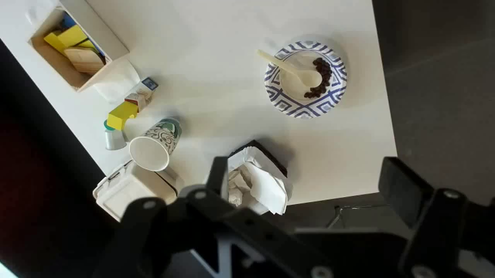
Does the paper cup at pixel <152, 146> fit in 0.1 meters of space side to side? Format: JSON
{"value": true}
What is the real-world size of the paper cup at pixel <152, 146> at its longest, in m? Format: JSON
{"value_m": 0.120}
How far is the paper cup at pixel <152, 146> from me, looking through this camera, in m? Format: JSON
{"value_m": 0.607}
